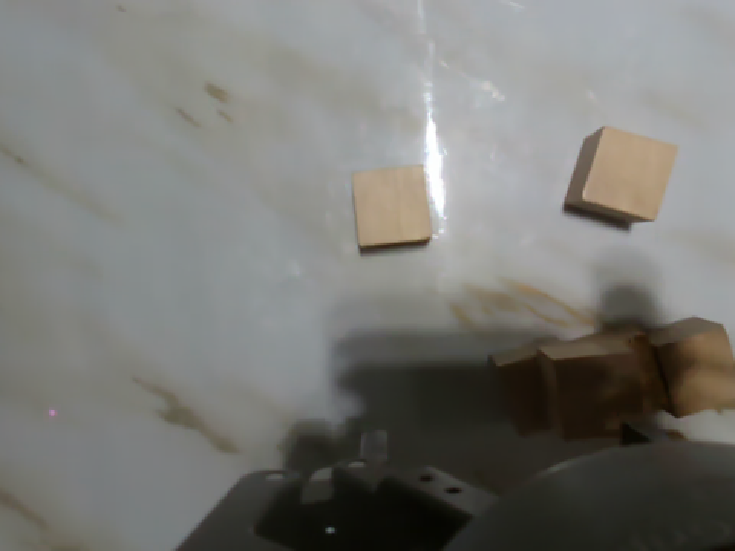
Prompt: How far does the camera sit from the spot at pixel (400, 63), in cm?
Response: Estimated at 30.0 cm.

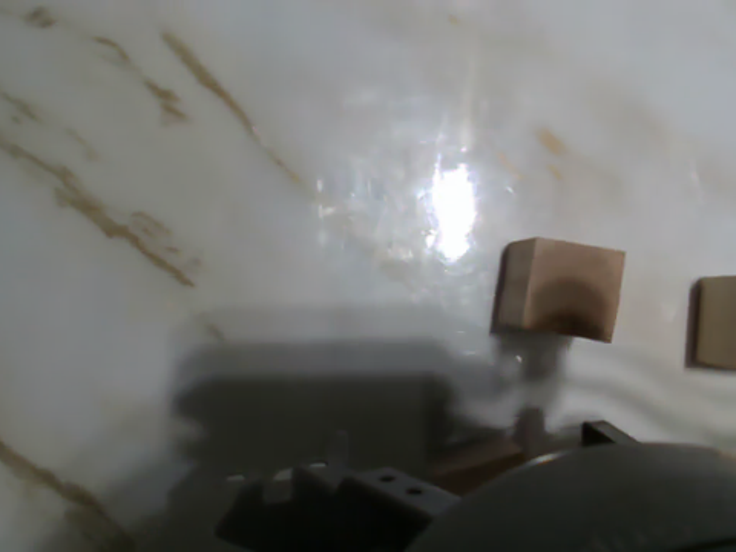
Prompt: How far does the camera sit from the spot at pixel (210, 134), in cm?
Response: Estimated at 24.8 cm.

